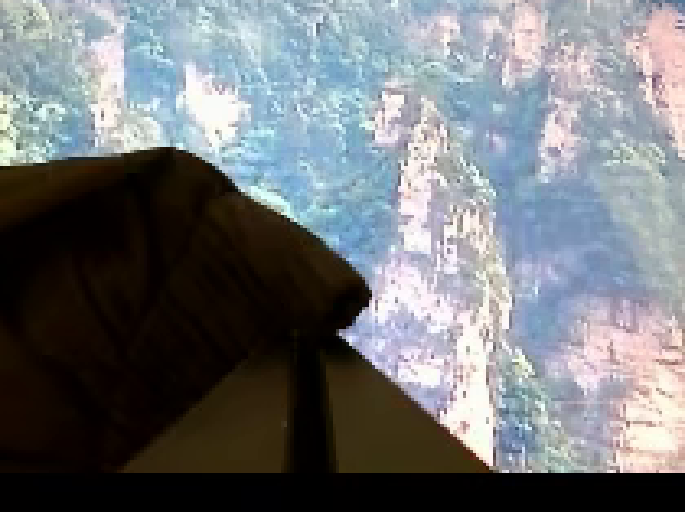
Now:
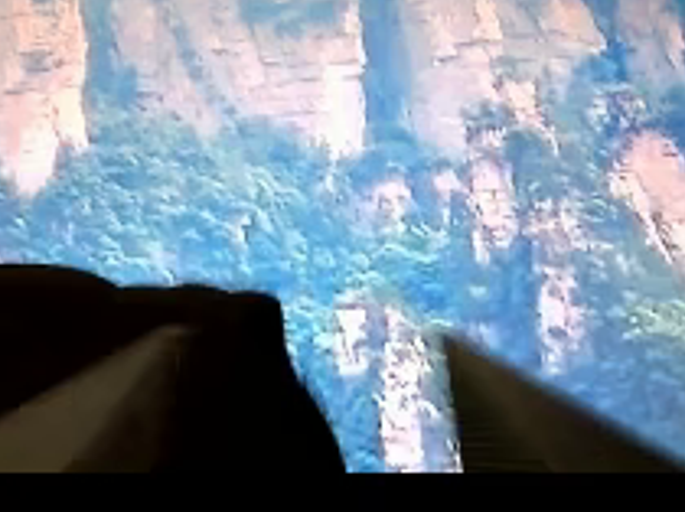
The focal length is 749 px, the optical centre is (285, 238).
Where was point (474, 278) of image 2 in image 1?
[497, 99]
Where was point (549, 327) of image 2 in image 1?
[548, 146]
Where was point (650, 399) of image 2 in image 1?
[611, 213]
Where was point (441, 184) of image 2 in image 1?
[487, 26]
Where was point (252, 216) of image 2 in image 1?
[326, 17]
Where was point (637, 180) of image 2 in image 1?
[648, 49]
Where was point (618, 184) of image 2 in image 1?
[632, 50]
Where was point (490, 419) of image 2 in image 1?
on the gripper
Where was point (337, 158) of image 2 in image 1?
out of view
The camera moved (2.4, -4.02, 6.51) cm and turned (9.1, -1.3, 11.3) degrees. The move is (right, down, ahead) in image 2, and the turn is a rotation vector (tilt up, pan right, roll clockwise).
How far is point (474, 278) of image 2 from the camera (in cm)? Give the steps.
Same point in image 1: (497, 99)
Lens distortion: small
Without the rotation = (497, 99) rotated by (-9.1, 1.3, -11.3) degrees = (491, 179)
Shift in y = 179 - 278 = -99 px
Pixels from centre = 179 - 238 = -59 px
Depth = (focal length * move down - pixels from centre * move ahead) / shift = (749 * (-4.02) - (-59) * 6.51) / (-99) = (-3010.98 - (-384.09)) / (-99) = -2626.89 / (-99) = 26.5 cm
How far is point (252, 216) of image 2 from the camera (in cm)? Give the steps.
Same point in image 1: (326, 17)
Lens distortion: small
Without the rotation = (326, 17) rotated by (-9.1, 1.3, -11.3) degrees = (310, 135)
Shift in y = 135 - 216 = -81 px
Pixels from centre = 135 - 238 = -103 px
Depth = (focal length * move down - pixels from centre * move ahead) / shift = (749 * (-4.02) - (-103) * 6.51) / (-81) = (-3010.98 - (-670.53)) / (-81) = -2340.45 / (-81) = 28.9 cm
